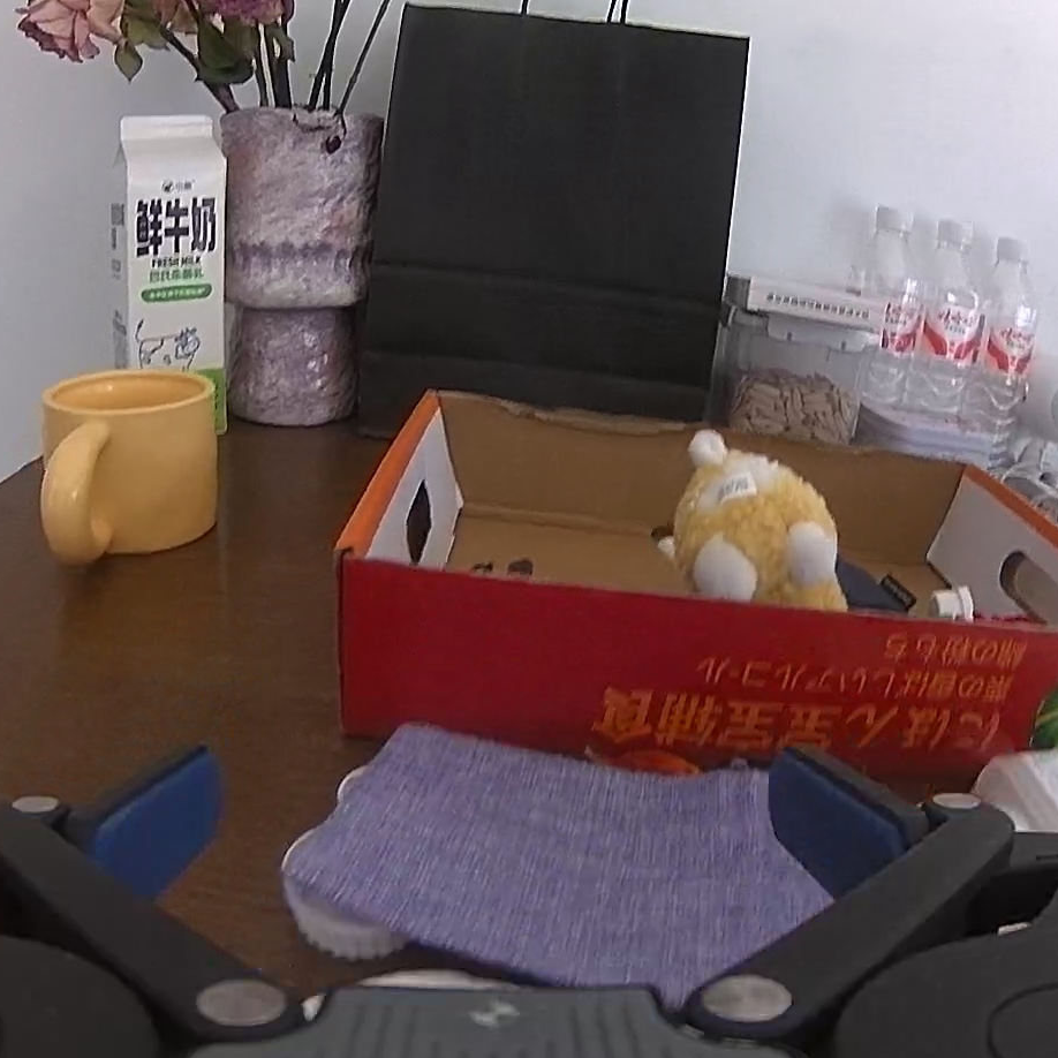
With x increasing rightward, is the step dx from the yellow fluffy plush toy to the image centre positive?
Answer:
no
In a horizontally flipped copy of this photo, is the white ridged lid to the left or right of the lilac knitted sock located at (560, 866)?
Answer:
right
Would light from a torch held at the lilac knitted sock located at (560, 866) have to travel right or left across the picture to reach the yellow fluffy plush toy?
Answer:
right
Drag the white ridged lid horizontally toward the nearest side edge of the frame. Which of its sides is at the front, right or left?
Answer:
left
